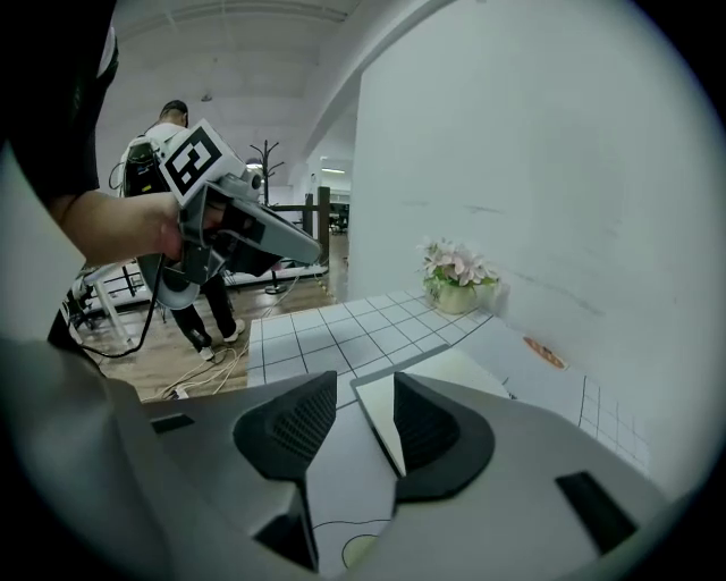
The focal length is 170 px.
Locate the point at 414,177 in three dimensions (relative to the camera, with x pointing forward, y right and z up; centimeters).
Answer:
(66.5, 22.1, 49.1)

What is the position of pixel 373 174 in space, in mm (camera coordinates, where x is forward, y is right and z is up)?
(947, 56, 710)

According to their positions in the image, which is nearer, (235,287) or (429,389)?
(429,389)

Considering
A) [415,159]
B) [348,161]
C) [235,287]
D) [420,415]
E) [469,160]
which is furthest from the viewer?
[348,161]

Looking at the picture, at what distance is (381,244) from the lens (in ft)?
3.206

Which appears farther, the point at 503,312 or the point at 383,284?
the point at 383,284

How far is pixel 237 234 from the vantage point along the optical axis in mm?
141

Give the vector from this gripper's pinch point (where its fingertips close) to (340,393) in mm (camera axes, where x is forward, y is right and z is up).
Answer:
(125, -29, -104)

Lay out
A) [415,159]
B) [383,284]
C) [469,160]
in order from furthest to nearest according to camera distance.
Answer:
[383,284]
[415,159]
[469,160]

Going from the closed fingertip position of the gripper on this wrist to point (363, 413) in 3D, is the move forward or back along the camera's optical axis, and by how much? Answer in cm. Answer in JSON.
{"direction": "forward", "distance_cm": 9.9}

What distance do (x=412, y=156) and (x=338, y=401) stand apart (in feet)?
2.987

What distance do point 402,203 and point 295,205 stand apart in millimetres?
1867

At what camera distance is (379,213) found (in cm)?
95.2

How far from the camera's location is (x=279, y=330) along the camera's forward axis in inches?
13.54

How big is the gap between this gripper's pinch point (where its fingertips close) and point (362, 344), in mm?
231

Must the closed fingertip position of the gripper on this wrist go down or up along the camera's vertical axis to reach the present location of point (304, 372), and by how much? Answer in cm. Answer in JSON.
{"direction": "down", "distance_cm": 8.7}

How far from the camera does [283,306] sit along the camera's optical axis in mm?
1908

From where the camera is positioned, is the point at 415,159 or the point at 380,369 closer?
the point at 380,369

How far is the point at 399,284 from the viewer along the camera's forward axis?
0.871 metres

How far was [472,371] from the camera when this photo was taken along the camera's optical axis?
10.63 inches

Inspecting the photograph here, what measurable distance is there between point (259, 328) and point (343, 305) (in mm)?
213

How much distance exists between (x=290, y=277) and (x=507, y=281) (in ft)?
8.862

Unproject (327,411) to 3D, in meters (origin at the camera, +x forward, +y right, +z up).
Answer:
(0.095, -0.024, -0.079)

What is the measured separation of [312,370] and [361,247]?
3.418 feet

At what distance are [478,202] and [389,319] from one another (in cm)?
45.8

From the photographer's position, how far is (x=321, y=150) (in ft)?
9.886

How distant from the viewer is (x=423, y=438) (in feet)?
0.227
